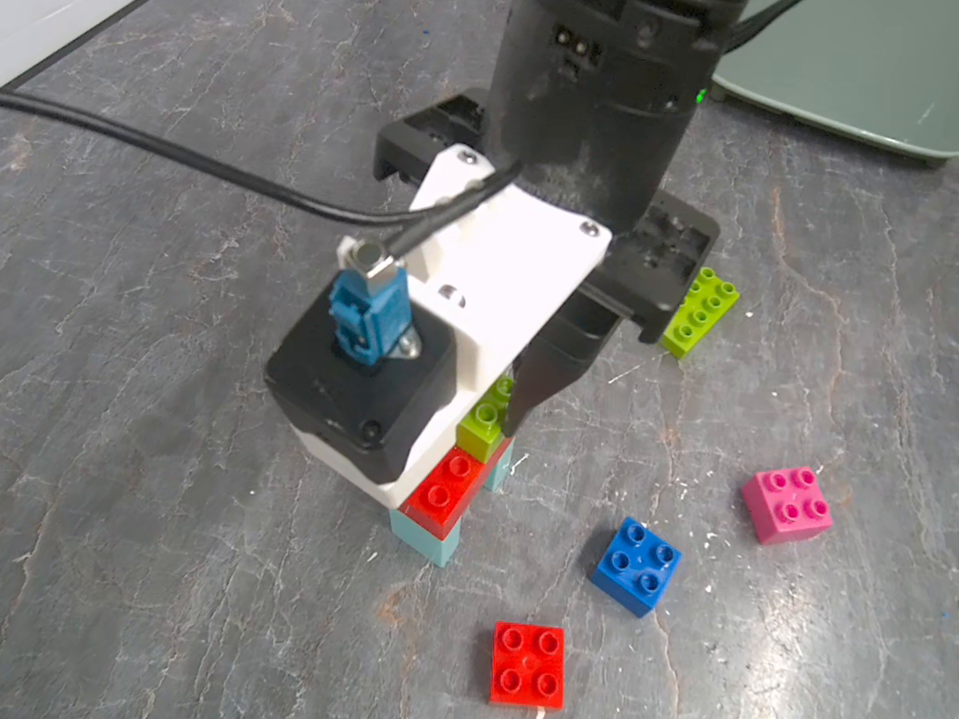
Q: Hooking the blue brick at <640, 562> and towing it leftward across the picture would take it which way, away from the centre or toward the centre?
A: Toward the centre
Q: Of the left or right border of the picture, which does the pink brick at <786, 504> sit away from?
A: Left
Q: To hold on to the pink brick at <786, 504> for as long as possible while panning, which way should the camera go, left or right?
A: Right
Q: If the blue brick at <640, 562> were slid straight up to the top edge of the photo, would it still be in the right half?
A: Yes
